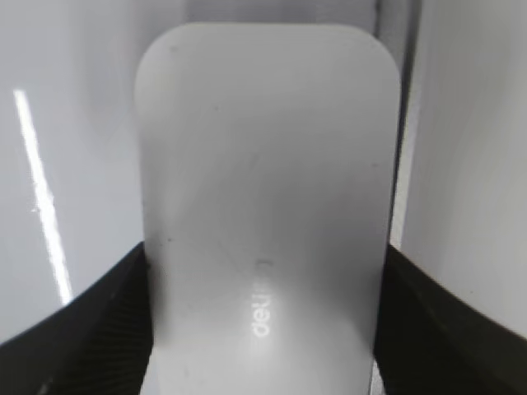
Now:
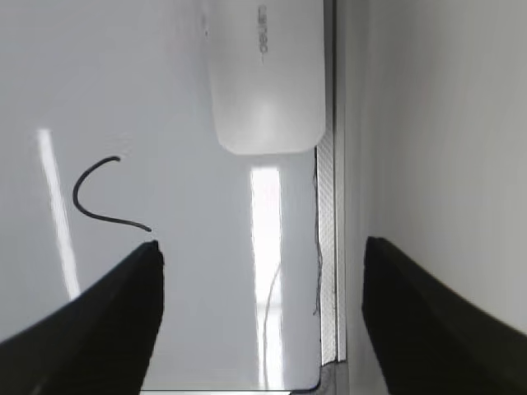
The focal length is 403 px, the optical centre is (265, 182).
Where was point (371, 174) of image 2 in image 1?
hidden
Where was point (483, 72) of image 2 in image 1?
out of view
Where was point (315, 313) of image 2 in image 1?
out of view
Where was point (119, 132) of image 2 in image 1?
hidden
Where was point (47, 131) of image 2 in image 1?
out of view
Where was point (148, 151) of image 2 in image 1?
hidden
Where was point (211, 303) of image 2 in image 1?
out of view
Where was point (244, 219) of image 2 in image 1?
out of view
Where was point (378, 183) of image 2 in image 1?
hidden
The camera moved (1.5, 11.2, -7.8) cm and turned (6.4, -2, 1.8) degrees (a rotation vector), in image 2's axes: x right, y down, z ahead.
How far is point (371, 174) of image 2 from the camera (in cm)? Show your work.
Match in image 1: hidden, so can't triangulate
Depth ≈ 26.3 cm
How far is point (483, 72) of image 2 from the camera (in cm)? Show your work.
Match in image 1: out of view, so can't triangulate
Depth ≈ 24.2 cm
